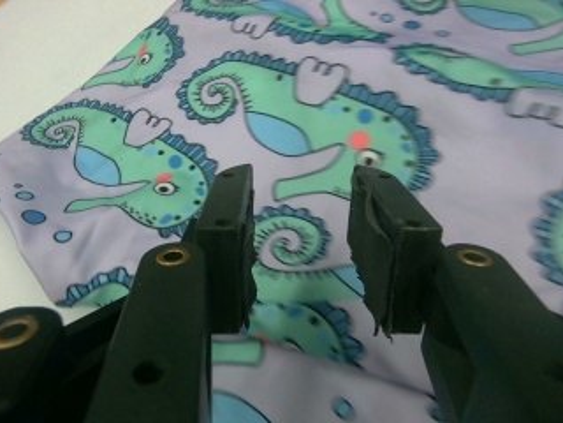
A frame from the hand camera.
i need the depth for the cloth @ x=474, y=113
(Unit: centimetres) Roughly is fine.
14 centimeters
Let me know the depth of the point at x=315, y=314. (Unit: centimetres) Roughly is fine.
13 centimeters
Does the point at x=220, y=282 appear deeper in the image than the point at x=4, y=145? Return a boolean.
false
Relative to the camera, is the point at x=58, y=43 farther off than the point at x=285, y=344? Return a boolean.
true
Find the distance between the point at x=347, y=76 and the camera. (Unit: centimetres) Roughly is fine.
16 centimeters
The point at x=206, y=104 is less than 29 centimeters from camera, true? Return a boolean.
true
